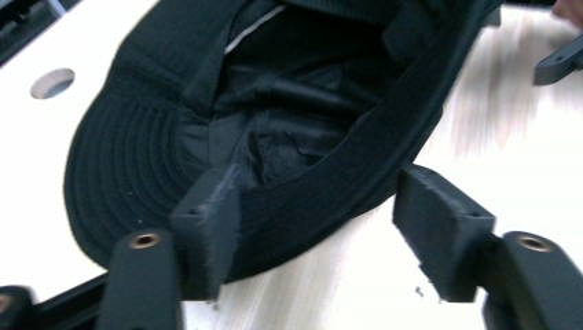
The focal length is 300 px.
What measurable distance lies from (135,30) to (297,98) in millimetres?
159

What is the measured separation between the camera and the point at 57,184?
25.8 centimetres

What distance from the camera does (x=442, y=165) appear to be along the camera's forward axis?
0.24 meters

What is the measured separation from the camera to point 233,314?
7.71 inches

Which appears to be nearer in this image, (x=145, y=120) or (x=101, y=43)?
(x=145, y=120)

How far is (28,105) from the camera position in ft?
1.02

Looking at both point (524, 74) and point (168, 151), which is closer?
point (168, 151)

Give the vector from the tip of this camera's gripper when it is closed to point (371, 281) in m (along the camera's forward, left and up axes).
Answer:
(0.086, -0.044, -0.070)

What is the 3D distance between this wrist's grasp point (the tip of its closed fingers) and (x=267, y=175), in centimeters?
13.1

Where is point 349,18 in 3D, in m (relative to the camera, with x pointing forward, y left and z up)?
(0.237, -0.046, 0.117)

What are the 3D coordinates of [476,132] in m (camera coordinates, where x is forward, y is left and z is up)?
(0.252, -0.157, 0.028)

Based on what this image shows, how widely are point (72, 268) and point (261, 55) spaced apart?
227mm

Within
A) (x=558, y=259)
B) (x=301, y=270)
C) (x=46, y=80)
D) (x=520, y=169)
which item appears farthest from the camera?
(x=46, y=80)

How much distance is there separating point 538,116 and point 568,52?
0.08 metres

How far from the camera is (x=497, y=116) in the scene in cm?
25.9

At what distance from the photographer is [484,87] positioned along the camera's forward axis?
276mm

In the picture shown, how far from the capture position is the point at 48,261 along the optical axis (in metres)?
0.22

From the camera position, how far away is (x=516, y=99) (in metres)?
0.27

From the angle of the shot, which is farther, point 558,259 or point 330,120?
point 330,120

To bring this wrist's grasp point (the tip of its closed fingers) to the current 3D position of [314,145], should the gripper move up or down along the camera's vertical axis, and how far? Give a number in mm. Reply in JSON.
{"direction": "up", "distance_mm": 24}

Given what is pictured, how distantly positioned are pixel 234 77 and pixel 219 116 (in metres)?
0.04

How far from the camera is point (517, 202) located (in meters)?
0.22

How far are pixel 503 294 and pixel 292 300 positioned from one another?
15.5 centimetres

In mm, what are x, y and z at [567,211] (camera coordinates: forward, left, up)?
(212, -197, -33)

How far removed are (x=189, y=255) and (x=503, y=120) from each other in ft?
0.93

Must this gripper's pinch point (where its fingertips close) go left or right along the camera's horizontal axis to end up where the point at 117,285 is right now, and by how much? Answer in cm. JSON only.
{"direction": "left", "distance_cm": 4.2}

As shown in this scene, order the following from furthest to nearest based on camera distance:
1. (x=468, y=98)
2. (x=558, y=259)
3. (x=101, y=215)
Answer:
(x=468, y=98)
(x=101, y=215)
(x=558, y=259)
